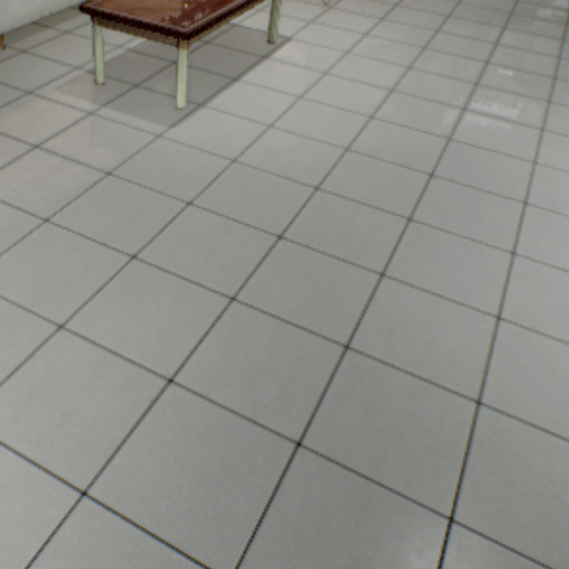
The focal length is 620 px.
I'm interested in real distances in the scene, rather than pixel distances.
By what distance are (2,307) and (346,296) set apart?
1429 mm

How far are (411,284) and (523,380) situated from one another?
0.59 m

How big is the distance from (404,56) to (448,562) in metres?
3.99

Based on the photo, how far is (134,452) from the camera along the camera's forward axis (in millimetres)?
2022

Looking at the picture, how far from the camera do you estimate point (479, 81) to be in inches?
185

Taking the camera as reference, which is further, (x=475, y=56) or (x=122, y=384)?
(x=475, y=56)

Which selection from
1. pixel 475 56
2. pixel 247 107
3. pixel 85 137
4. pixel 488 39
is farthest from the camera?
pixel 488 39

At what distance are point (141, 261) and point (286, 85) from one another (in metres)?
2.14

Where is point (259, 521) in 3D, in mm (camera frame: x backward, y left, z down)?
(-1932, 90, 694)

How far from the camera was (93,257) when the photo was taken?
2.67 metres

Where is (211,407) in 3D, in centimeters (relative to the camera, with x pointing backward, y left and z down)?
(-220, 27, 42)

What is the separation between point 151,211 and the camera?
2.98 metres

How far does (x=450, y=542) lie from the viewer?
1.99 meters

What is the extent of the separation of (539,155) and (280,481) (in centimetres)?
282

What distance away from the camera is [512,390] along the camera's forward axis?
2.48 m

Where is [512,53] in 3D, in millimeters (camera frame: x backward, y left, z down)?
(-5252, -1864, -1958)

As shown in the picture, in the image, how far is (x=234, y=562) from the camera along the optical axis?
183cm

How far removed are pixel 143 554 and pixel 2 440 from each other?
60cm

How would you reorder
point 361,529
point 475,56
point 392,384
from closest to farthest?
point 361,529 → point 392,384 → point 475,56

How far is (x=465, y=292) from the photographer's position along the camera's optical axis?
286 centimetres

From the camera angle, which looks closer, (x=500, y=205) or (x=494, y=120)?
(x=500, y=205)

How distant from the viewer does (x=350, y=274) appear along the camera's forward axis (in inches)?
112

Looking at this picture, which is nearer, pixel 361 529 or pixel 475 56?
pixel 361 529
